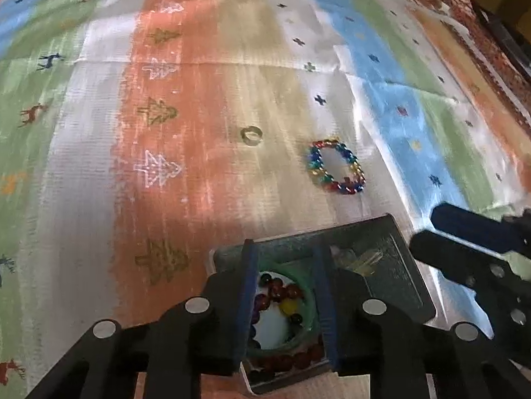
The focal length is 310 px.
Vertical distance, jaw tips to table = 11.7 cm
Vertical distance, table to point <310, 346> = 2.3 cm
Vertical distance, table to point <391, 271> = 5.9 cm
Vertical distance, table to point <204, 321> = 15.5 cm
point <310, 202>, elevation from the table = 0.0 cm
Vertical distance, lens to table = 23.9 cm
